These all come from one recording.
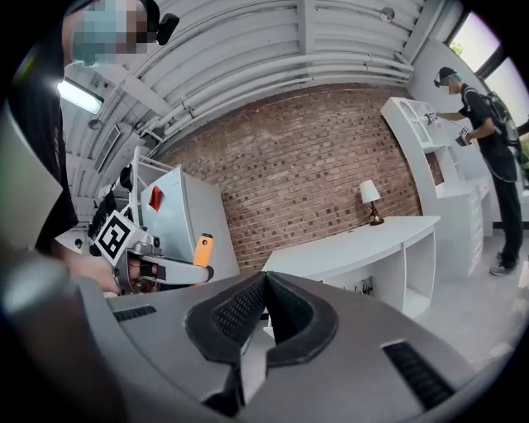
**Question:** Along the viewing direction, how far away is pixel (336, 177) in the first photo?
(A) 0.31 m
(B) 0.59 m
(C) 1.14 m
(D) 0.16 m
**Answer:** C

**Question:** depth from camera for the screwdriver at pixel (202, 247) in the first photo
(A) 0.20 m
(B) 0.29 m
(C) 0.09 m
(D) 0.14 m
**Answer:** A

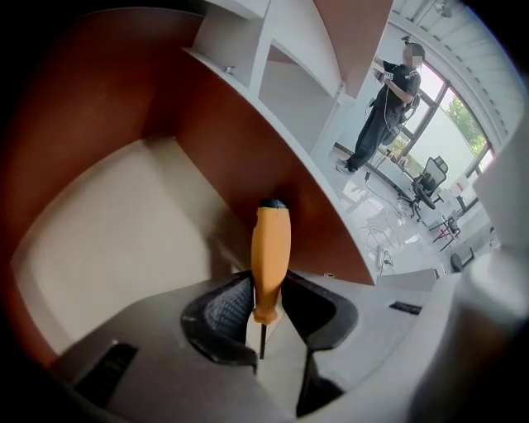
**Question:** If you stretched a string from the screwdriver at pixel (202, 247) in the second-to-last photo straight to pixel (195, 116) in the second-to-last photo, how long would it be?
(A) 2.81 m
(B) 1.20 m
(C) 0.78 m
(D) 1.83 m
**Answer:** D

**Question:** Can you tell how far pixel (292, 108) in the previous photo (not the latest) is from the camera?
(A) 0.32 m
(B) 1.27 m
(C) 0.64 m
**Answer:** B

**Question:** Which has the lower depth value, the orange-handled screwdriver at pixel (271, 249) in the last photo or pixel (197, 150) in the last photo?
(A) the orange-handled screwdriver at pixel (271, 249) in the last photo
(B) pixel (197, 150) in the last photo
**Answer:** A

